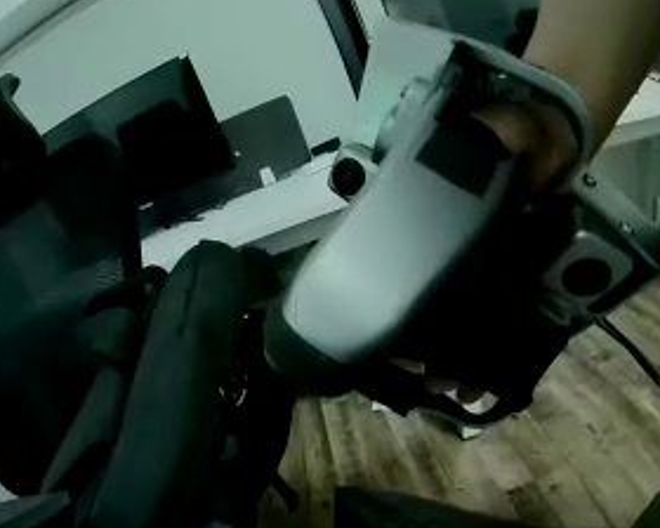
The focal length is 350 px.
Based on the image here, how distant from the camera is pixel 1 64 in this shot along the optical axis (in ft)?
3.452

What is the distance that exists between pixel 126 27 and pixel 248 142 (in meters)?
0.745

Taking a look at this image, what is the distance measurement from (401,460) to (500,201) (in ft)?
3.879

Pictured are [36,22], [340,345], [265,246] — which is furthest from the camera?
[36,22]

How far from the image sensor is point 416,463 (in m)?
1.074

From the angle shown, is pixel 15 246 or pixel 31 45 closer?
pixel 15 246

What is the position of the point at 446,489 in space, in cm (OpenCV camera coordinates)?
(38.2, 63.7, 96.4)

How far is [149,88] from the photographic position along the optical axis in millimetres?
956

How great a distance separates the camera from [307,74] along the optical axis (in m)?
1.438

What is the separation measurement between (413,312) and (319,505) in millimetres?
1128

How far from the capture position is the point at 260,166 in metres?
1.258

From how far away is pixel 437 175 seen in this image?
11.7 centimetres

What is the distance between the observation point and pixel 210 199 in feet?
4.012

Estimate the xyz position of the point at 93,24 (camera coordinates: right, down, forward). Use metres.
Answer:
(-0.866, -1.037, 1.140)

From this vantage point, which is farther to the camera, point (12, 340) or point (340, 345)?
point (12, 340)

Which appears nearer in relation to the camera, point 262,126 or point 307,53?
point 262,126

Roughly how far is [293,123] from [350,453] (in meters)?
1.161

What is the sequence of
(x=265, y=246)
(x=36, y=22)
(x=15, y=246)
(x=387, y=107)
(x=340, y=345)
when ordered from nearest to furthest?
(x=340, y=345), (x=387, y=107), (x=15, y=246), (x=265, y=246), (x=36, y=22)

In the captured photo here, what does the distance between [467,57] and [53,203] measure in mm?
489

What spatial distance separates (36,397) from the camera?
0.401 m

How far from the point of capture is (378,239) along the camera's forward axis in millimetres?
107

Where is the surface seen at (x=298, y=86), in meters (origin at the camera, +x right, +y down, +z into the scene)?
(-0.098, -0.729, 1.442)

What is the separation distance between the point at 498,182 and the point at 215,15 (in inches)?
62.06
